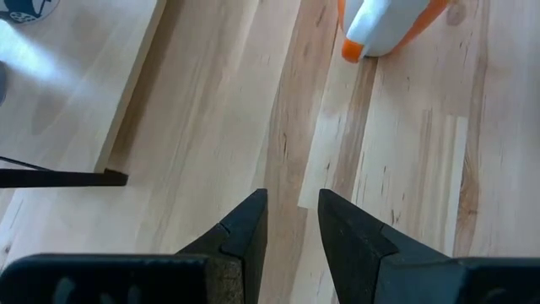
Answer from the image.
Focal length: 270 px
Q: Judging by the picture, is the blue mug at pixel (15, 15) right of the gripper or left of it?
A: Left
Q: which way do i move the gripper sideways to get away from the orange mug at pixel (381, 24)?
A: Left
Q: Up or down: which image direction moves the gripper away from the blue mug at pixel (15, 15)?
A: Down
